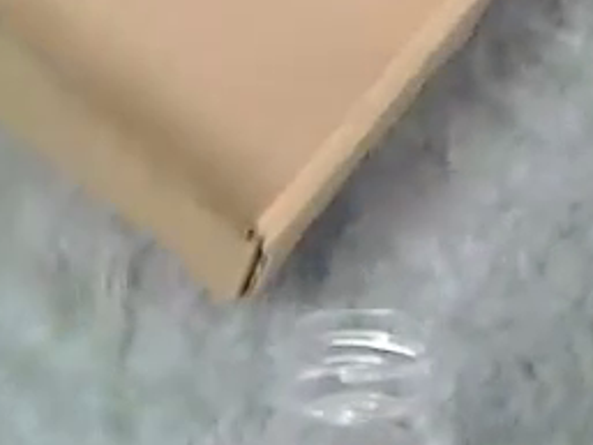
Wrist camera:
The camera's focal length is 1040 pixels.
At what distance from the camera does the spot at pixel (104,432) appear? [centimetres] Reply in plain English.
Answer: The estimated depth of the spot at pixel (104,432) from the camera is 23.7 cm.
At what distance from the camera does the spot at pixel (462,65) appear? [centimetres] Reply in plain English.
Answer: The estimated depth of the spot at pixel (462,65) from the camera is 27.6 cm.
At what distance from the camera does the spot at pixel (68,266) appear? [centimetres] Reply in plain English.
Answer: The estimated depth of the spot at pixel (68,266) from the camera is 24.9 cm.
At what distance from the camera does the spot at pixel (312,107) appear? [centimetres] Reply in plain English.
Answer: The estimated depth of the spot at pixel (312,107) from the camera is 26.8 cm.
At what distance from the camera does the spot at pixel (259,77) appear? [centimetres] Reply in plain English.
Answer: The estimated depth of the spot at pixel (259,77) from the camera is 26.9 cm.
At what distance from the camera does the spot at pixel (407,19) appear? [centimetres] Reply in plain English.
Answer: The estimated depth of the spot at pixel (407,19) from the camera is 27.9 cm.
